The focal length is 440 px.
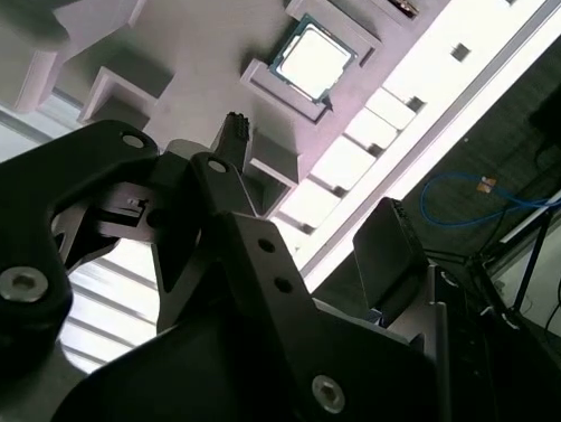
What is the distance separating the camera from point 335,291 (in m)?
1.536

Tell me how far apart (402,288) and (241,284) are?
6.4cm

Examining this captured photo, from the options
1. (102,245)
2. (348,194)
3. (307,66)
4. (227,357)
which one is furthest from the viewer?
(348,194)

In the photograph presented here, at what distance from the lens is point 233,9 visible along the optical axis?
24.7 centimetres

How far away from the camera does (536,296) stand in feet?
4.454

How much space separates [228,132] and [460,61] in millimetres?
195

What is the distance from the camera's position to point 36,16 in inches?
5.00

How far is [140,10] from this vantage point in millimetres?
247

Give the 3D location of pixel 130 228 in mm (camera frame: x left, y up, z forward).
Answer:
(35, -4, 104)

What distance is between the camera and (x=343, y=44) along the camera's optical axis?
0.247 meters

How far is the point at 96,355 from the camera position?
0.421 meters

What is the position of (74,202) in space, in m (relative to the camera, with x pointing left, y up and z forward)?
(0.039, 0.002, 0.084)

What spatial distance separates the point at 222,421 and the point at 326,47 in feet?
0.730

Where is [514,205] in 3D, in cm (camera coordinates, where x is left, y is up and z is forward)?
(-70.6, 1.7, 132.9)

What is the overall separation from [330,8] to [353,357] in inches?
8.16

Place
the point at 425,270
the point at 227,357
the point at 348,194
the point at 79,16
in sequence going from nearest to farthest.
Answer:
the point at 227,357 < the point at 425,270 < the point at 79,16 < the point at 348,194

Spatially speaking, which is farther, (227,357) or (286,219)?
(286,219)

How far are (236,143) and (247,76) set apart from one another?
0.137 meters

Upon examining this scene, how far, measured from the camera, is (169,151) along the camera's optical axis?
0.117 m

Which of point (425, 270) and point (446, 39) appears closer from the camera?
point (425, 270)

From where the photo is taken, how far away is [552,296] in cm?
135.7

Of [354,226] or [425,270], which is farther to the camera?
[354,226]

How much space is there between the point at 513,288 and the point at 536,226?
0.809ft
